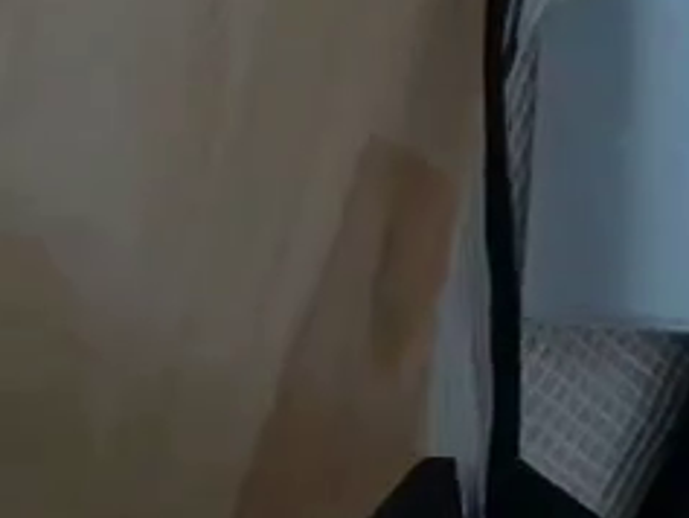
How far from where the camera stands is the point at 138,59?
11.6 centimetres

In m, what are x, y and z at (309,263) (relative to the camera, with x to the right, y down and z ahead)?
(-0.004, 0.001, 0.124)

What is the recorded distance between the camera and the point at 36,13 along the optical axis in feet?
0.36

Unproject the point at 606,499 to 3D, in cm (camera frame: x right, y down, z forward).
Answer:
(3.9, 3.6, 13.7)

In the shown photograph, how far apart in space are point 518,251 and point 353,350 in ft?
0.09

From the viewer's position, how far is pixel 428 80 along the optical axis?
0.13m

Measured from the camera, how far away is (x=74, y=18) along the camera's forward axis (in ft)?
0.37

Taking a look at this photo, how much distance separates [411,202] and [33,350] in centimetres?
5.3

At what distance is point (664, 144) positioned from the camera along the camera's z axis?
0.392ft

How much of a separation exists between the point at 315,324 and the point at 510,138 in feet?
0.13

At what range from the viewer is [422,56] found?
131 millimetres

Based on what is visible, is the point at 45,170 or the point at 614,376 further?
the point at 614,376

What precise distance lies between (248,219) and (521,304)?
1.60 inches

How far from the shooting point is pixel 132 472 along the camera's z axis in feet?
0.38

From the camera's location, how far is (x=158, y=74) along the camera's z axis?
116mm

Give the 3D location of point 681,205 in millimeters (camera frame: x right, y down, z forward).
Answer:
(43, -7, 120)

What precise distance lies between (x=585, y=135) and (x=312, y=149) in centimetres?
3.6

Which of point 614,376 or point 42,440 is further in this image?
point 614,376

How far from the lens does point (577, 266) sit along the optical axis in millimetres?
125
